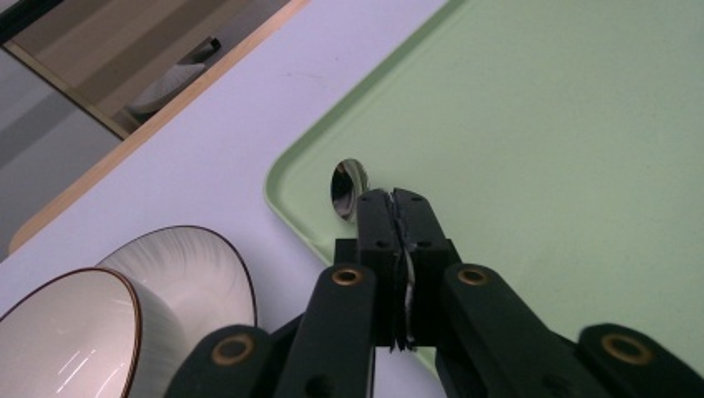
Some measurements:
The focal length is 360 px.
depth at the surface at (12, 85): 1017 millimetres
depth at the surface at (474, 27): 282 millimetres
depth at the surface at (528, 276): 166 millimetres
depth at the surface at (540, 116): 212 millimetres
depth at the surface at (326, 292): 68 millimetres
depth at the surface at (480, 349): 56 millimetres
the surface at (224, 103) camera range: 368 millimetres
